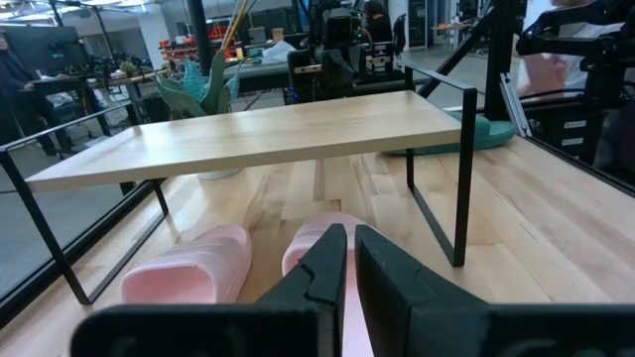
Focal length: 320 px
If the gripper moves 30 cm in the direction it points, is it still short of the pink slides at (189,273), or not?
no
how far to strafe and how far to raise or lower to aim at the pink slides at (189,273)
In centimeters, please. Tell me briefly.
Approximately 16 cm left and 16 cm down.
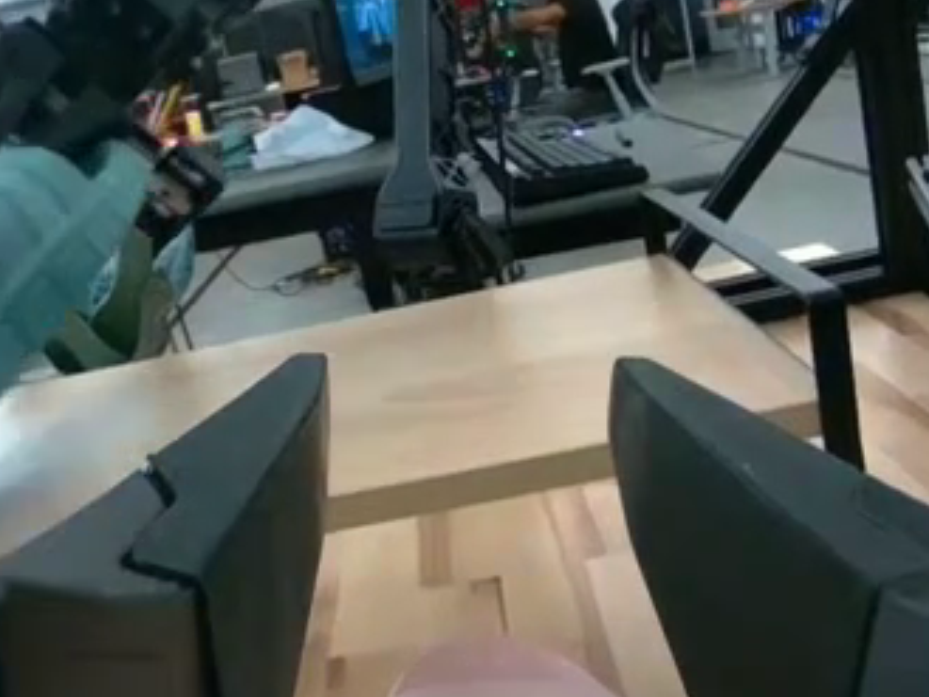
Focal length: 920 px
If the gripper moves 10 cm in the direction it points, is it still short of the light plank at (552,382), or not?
yes
